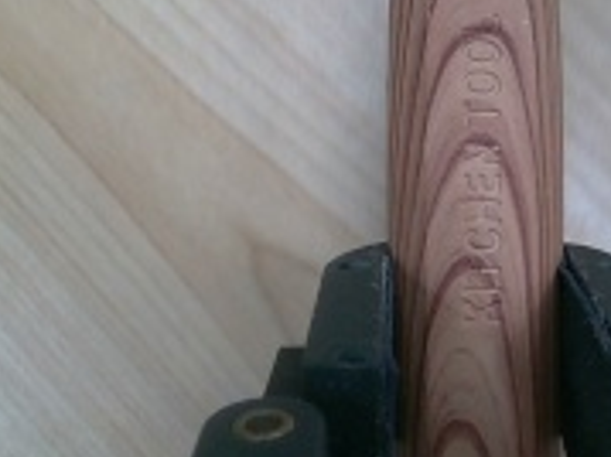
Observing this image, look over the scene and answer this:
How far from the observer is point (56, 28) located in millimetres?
136

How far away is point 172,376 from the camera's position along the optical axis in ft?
0.40

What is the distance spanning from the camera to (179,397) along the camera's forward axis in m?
0.12

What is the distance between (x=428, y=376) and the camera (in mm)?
85

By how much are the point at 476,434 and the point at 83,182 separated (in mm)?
80

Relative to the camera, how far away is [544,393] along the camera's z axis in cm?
8.4

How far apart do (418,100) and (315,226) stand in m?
0.04

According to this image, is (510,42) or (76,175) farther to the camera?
(76,175)

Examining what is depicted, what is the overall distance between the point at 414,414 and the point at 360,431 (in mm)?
15

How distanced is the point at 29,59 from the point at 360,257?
0.244 feet

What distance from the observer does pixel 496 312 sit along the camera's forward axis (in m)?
0.08

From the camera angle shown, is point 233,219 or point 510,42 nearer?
point 510,42

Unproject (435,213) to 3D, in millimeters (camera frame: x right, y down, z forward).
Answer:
(16, -2, 88)

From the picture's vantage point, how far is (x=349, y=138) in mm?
123

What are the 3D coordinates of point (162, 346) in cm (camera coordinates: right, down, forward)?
(-2.2, 1.9, 12.4)

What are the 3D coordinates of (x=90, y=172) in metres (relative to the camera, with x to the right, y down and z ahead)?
(-0.034, -0.009, 0.131)

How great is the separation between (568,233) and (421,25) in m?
0.04

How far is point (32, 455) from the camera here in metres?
0.12

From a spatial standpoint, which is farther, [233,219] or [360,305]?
[233,219]

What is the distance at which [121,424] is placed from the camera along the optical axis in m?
0.12

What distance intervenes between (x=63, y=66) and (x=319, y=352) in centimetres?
8.2
